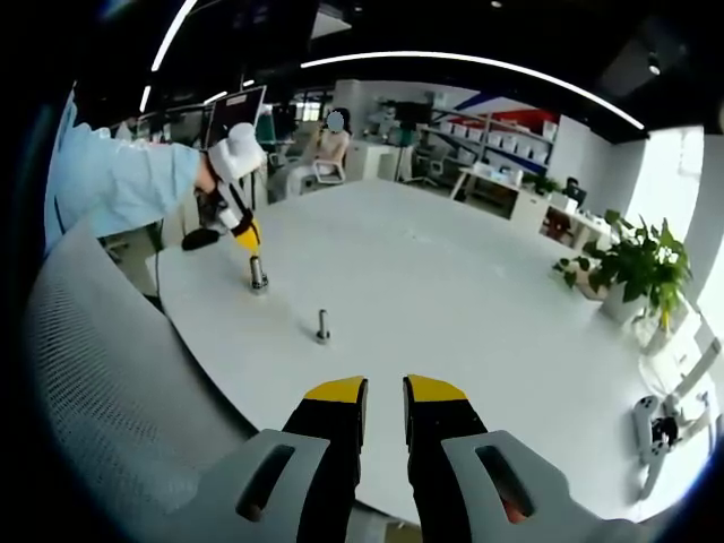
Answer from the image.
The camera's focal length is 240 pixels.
(1) Which one is more distant from the lens: the point at (x=184, y=186) or the point at (x=407, y=89)?
1. the point at (x=407, y=89)
2. the point at (x=184, y=186)
Solution: 1. the point at (x=407, y=89)
(2) quick q: the point at (x=362, y=166) under 820 centimetres from the cam?
1. No
2. Yes
Solution: 2. Yes
(3) camera-to-point at (x=445, y=109) minus camera-to-point at (x=425, y=120)?
1. 50 centimetres
2. 24 centimetres
3. 102 centimetres
Solution: 3. 102 centimetres
(4) Compare the point at (x=520, y=180) with the point at (x=220, y=113): which one is closer to the camera?
1. the point at (x=220, y=113)
2. the point at (x=520, y=180)
Solution: 1. the point at (x=220, y=113)
(5) how far between the point at (x=445, y=109) and the point at (x=520, y=180)
1. 521 centimetres
2. 193 centimetres
3. 317 centimetres
Solution: 3. 317 centimetres
(6) Kindly provide the distance between the point at (x=184, y=186) and the point at (x=362, y=166).
1. 185 centimetres
2. 359 centimetres
Solution: 2. 359 centimetres
